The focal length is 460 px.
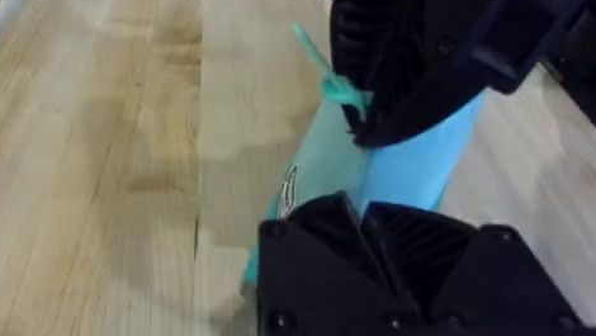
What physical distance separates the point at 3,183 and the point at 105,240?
3.13 inches

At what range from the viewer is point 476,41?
140 millimetres

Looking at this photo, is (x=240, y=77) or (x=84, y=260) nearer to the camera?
(x=84, y=260)

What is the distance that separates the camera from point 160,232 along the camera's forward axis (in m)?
0.277

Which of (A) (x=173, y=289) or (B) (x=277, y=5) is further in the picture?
(B) (x=277, y=5)

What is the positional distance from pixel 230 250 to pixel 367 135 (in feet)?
0.428

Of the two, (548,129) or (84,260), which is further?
(548,129)

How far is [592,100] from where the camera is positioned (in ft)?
1.619

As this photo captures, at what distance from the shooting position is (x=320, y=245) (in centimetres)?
12.9

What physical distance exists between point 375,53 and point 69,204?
0.204m

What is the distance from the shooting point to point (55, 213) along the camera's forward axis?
0.881 feet

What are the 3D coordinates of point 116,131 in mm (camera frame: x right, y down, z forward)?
(-133, -27, 327)

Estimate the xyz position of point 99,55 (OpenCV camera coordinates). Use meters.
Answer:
(-0.172, -0.098, 0.384)

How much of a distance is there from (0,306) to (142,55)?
9.60 inches

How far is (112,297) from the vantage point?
0.796 ft

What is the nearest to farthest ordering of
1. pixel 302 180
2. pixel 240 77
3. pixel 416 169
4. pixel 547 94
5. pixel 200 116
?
pixel 416 169 < pixel 302 180 < pixel 200 116 < pixel 240 77 < pixel 547 94

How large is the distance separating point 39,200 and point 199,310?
4.82 inches

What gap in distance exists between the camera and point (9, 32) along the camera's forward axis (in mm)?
379

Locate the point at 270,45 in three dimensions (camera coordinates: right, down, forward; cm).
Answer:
(-2.7, -12.1, 45.4)

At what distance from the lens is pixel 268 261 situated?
12.3 cm

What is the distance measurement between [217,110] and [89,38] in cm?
14.4

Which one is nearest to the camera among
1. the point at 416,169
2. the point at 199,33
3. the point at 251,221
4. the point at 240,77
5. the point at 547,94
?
the point at 416,169

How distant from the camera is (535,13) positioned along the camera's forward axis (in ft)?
0.461
